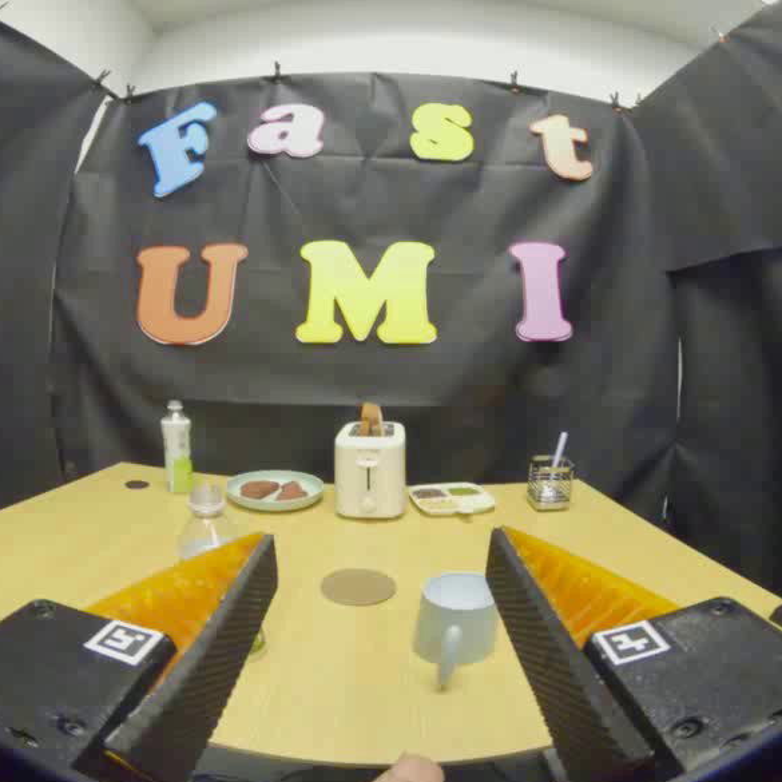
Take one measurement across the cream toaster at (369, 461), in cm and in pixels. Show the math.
Physical size ≈ 12.5 cm
Edges: (333, 461), (405, 461)
Apparent size = 405 - 333 = 72 px
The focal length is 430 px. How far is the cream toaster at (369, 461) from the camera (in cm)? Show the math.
Distance = focal length · physical size / apparent size = 430 · 12.5 / 72 = 74.7 cm
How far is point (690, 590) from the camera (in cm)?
34.8
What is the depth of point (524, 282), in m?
1.073
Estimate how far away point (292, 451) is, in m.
1.007
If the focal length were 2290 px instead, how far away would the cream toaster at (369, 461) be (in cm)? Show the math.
Distance = focal length · physical size / apparent size = 2290 · 12.5 / 72 = 397.6 cm
